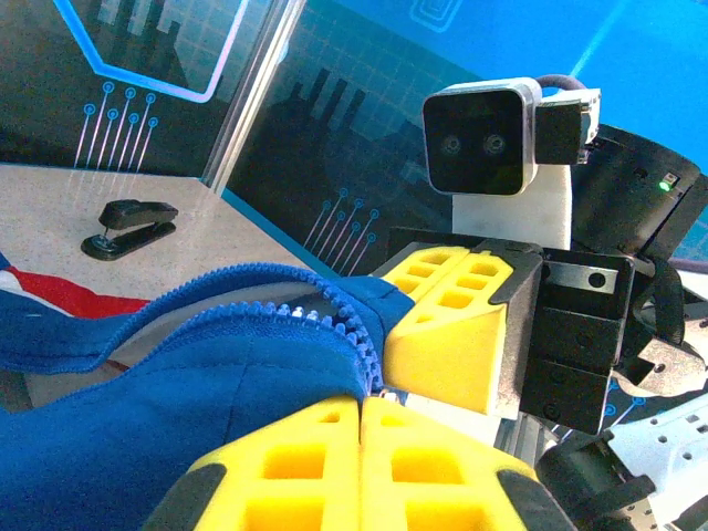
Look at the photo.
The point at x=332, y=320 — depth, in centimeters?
10.5 centimeters
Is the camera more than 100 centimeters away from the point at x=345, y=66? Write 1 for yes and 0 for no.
0
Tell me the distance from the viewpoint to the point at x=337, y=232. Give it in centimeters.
81.6 centimeters
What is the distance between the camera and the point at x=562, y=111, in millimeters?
155 millimeters
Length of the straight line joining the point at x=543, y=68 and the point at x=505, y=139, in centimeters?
57.8 centimeters
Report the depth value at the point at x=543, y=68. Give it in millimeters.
635 millimeters
